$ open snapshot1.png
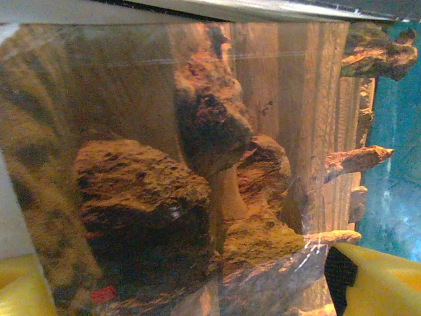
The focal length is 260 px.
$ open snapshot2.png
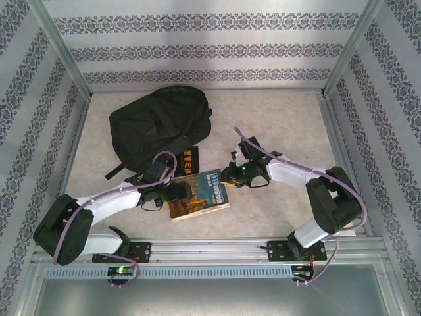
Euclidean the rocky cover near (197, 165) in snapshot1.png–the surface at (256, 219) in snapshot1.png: 0.036 m
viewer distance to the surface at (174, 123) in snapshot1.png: 0.082 m
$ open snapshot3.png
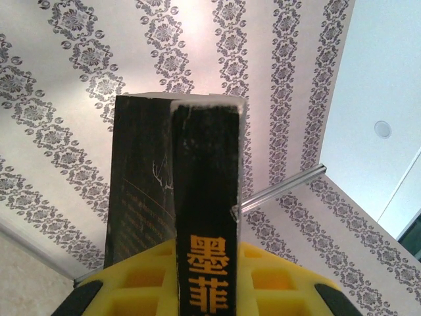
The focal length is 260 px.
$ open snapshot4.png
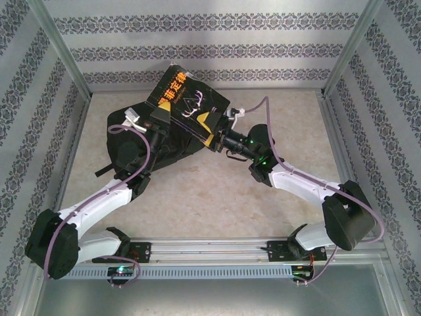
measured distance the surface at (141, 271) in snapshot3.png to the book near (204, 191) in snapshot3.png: 0.035 m
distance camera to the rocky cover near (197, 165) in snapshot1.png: 0.089 m
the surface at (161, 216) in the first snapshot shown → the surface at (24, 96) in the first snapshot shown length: 0.051 m
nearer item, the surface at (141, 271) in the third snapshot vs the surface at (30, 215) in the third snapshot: the surface at (141, 271) in the third snapshot
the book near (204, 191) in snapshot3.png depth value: 0.054 m
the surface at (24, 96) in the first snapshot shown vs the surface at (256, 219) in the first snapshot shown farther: the surface at (256, 219) in the first snapshot shown
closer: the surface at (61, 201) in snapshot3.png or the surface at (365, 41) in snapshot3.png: the surface at (61, 201) in snapshot3.png
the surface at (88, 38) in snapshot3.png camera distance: 0.422 m
